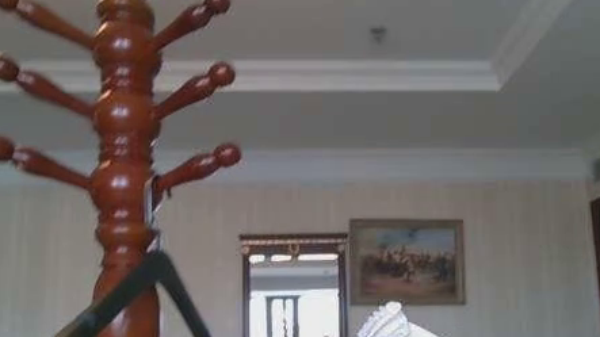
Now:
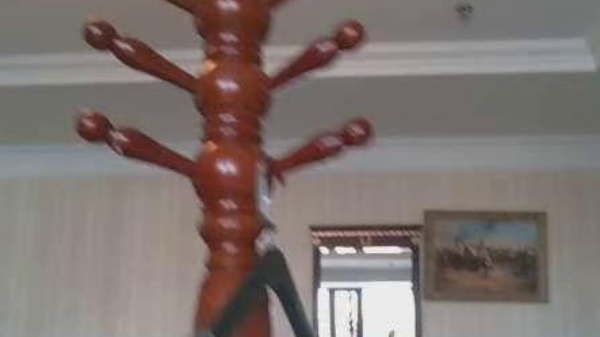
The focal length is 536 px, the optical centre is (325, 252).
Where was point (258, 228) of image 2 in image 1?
[146, 233]
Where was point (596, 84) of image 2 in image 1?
[501, 102]
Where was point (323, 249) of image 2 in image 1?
[257, 258]
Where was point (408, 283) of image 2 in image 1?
[336, 289]
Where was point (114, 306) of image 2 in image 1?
[39, 318]
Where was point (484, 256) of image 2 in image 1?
[406, 262]
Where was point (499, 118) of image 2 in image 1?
[417, 132]
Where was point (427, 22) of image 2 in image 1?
[344, 42]
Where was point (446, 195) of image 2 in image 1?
[370, 204]
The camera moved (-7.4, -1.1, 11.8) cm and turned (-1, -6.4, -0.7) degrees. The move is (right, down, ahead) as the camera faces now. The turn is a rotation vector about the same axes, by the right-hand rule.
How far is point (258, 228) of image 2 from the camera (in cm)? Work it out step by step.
Match in image 1: (146, 233)
Lens distortion: small
With the camera's turn undone = (146, 233) rotated by (1, 6.4, 0.7) degrees = (211, 223)
Disparity in x = 211 − 258 = -47 px
Pixels from centre = 211 − 325 = -114 px
Depth = (focal length × move right − pixels from centre × move ahead) ÷ disparity = (536 × (-7.4) − (-114) × 11.8) ÷ (-47) = (-3966.4 − (-1345.2)) ÷ (-47) = -2621.2 ÷ (-47) = 55.8 cm
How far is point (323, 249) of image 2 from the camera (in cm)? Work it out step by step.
Match in image 1: (257, 258)
Lens distortion: small
With the camera's turn undone = (257, 258) rotated by (1, 6.4, 0.7) degrees = (317, 248)
Disparity in x = 317 − 323 = -6 px, too small to triangulate
Depth by eye ≈ 361.4 cm
